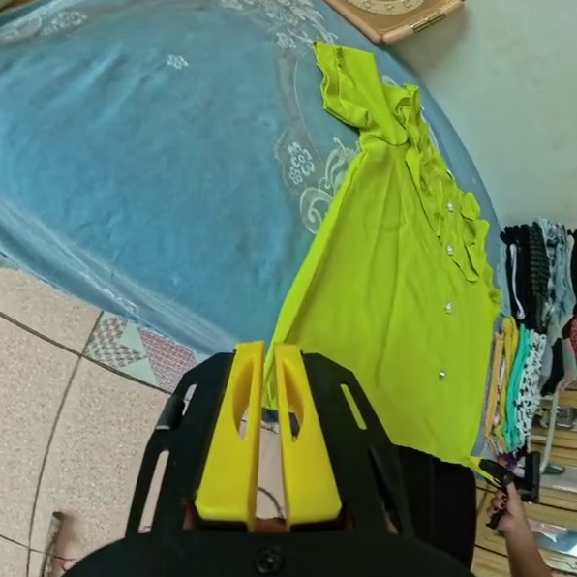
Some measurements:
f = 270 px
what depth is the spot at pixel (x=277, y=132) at 11.2 in
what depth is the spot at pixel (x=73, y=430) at 18.9 in
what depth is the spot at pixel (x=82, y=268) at 7.8 in
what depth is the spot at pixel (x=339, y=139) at 14.1 in
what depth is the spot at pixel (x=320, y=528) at 1.9 in
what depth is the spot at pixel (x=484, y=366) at 23.5 in
